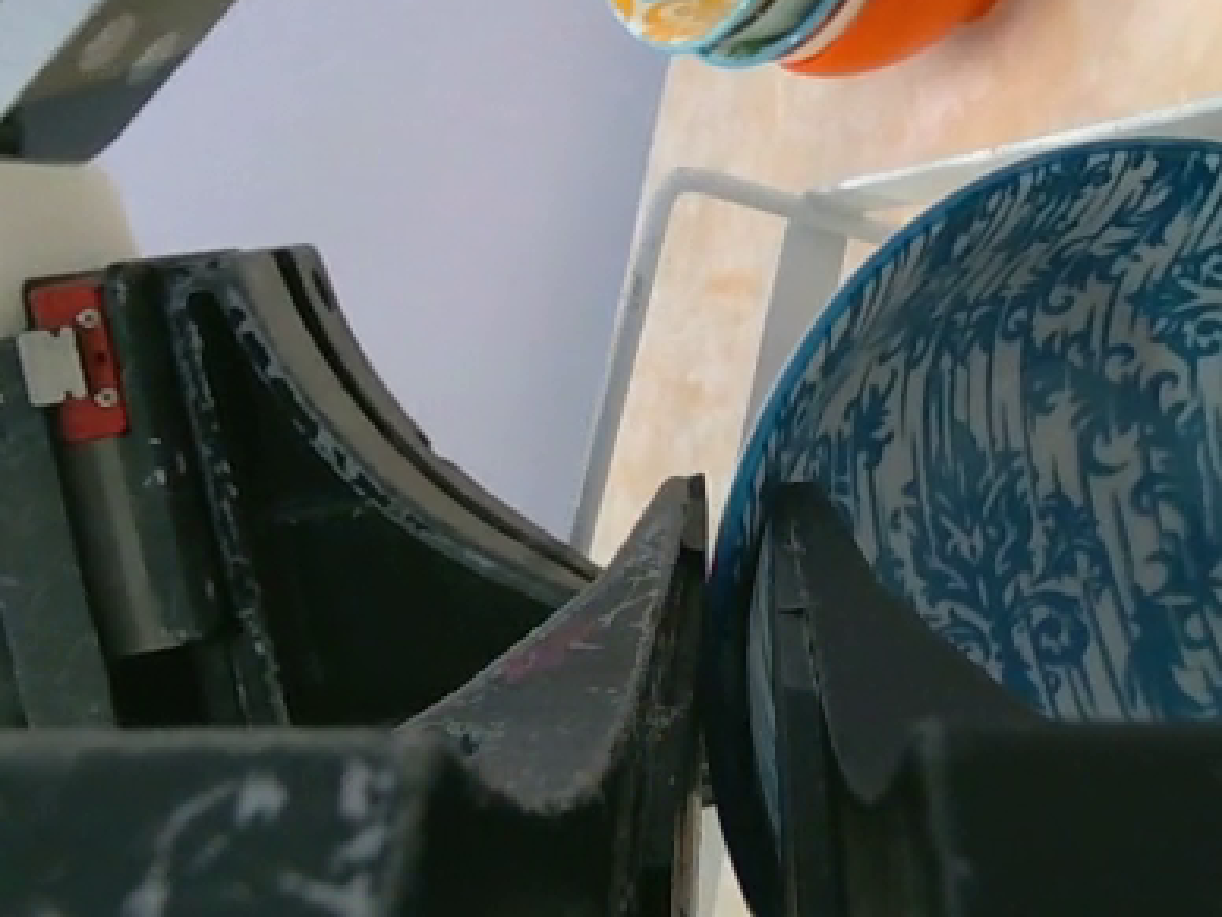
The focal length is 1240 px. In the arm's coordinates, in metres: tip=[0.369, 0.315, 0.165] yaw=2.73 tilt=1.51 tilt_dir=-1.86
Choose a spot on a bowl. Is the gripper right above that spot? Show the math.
Bowl: at (1192, 439)
Going straight down, the gripper lands at: (1208, 621)
Gap right in the picture ≈ 0.009 m
Gap up in the picture ≈ 0.024 m
Picture right, in the arm's axes = (cos(yaw), sin(yaw)) = (cos(2.73), sin(2.73)) = (-0.916, 0.400)
Picture up, in the arm's axes = (-sin(yaw), cos(yaw)) = (-0.400, -0.916)
Move = gap right × picture right + gap up × picture up = 0.009 × (-0.916, 0.400) + 0.024 × (-0.400, -0.916) = (-0.018, -0.018) m
Target = tip + move = (0.369, 0.315) + (-0.018, -0.018) = (0.351, 0.297) m
Length of the move = √((-0.018)² + (-0.018)²) = 0.025 m
Lined up (within 0.02 m)? 0.025 ≥ 0.02, so no
